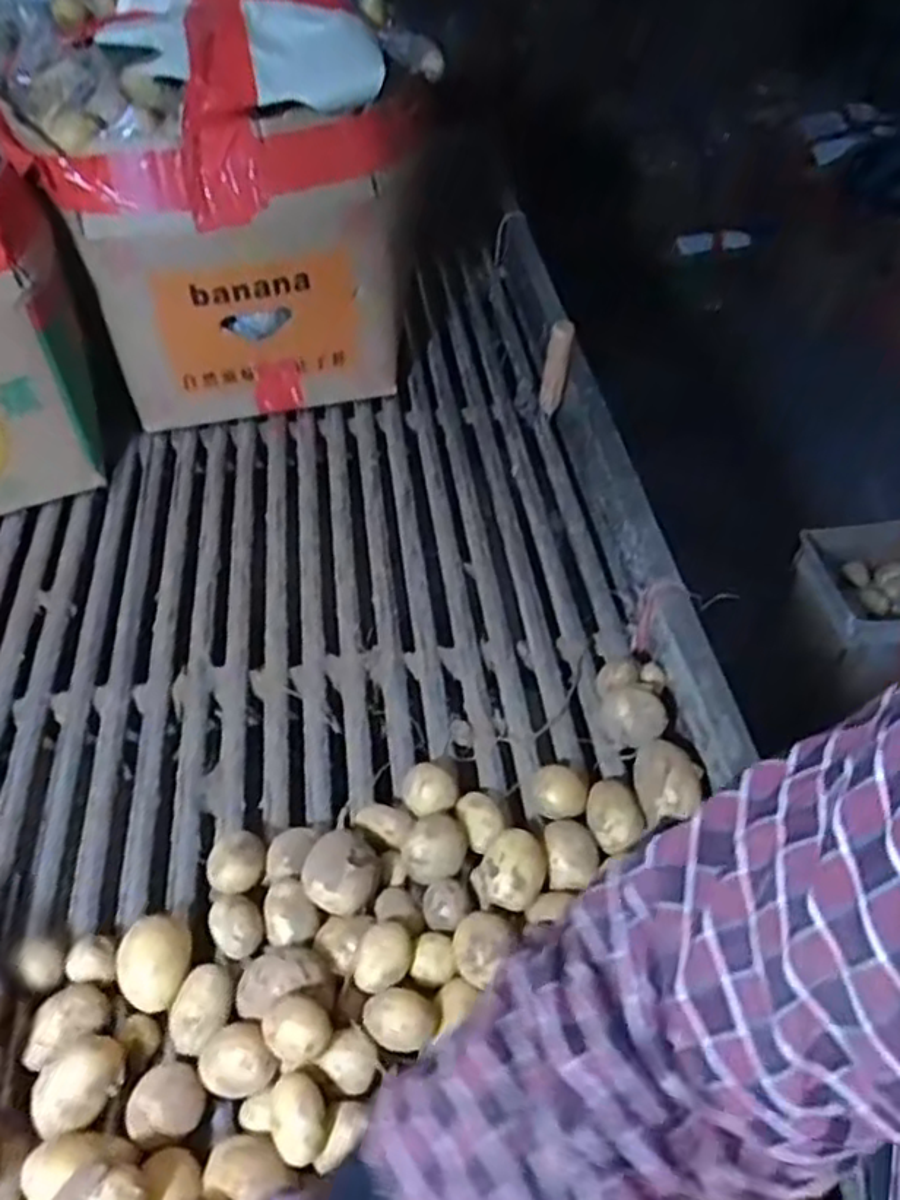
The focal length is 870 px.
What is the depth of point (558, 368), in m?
0.867
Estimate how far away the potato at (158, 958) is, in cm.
52.1
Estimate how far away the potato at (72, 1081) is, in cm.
46.6
